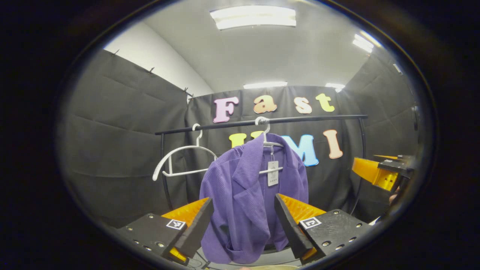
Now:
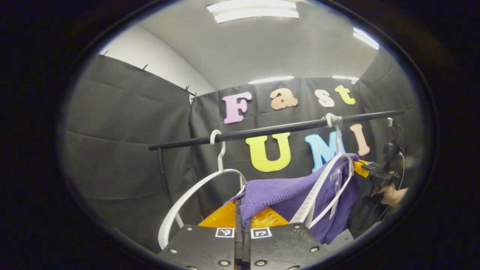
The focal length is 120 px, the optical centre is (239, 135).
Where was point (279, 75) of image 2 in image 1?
[273, 80]
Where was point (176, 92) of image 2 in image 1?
[176, 92]
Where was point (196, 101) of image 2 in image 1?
[192, 101]
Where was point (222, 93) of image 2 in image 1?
[215, 97]
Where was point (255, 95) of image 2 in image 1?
[242, 99]
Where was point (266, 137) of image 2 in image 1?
[245, 135]
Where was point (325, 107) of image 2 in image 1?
[301, 113]
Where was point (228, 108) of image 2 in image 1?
[218, 109]
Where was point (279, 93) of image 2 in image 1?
[262, 100]
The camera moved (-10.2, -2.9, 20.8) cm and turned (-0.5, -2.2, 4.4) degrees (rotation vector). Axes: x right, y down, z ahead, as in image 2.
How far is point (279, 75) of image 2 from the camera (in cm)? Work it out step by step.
Match in image 1: (273, 80)
Lens distortion: too large to triangulate
Estimated depth ≈ 225.9 cm
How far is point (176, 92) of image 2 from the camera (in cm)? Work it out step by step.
Match in image 1: (176, 92)
Lens distortion: too large to triangulate
Estimated depth ≈ 105.2 cm
